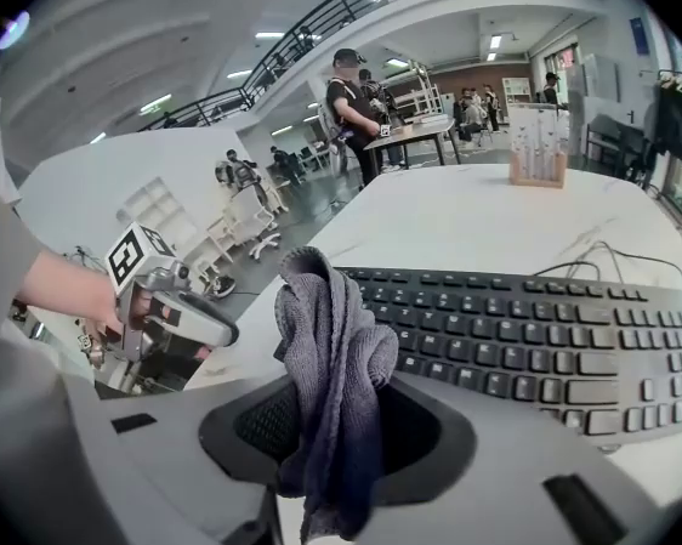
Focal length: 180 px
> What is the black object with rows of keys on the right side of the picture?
It is a computer keyboard.
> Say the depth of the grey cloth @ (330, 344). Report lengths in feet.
approx. 0.3 feet
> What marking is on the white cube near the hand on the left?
A black and white square marker pattern
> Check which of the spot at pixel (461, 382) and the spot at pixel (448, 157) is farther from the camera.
the spot at pixel (448, 157)
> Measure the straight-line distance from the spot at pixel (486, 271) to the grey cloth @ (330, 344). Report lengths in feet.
approx. 0.6 feet
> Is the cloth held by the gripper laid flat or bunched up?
Bunched up
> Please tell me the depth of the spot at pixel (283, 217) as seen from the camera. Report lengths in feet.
approx. 10.6 feet
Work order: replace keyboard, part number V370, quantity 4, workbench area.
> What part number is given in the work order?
V370
